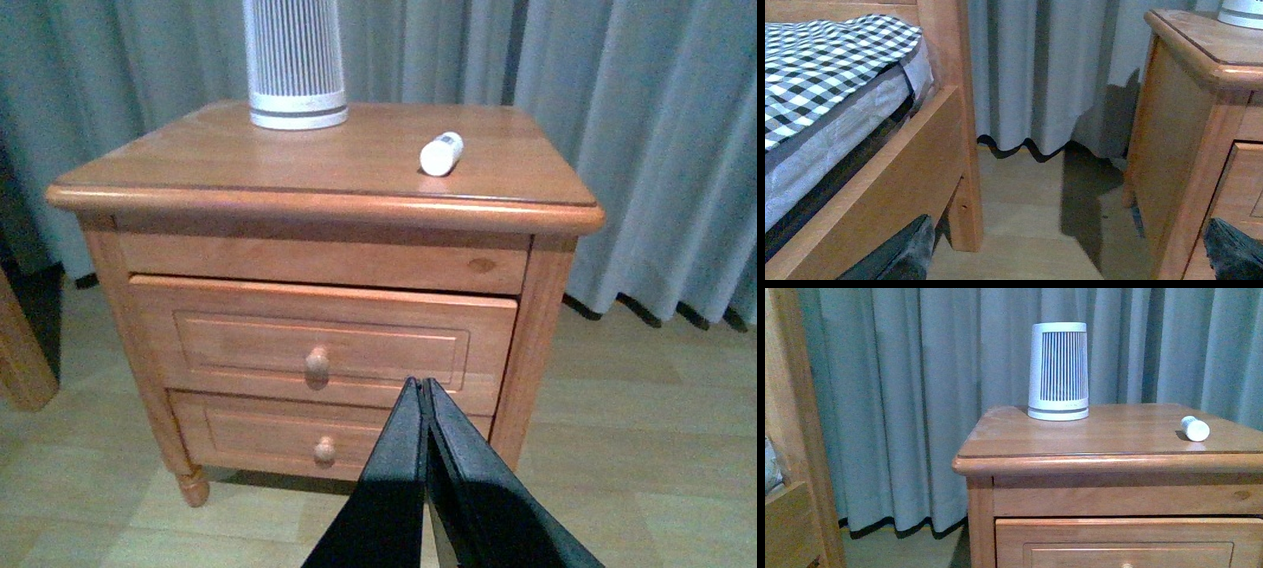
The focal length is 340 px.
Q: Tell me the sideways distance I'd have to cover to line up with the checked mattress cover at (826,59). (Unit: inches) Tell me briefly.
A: Taken left-right from the claw, the checked mattress cover at (826,59) is located 8.7 inches left.
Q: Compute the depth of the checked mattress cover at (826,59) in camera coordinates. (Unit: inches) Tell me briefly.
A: In this image, the depth of the checked mattress cover at (826,59) is roughly 13.4 inches.
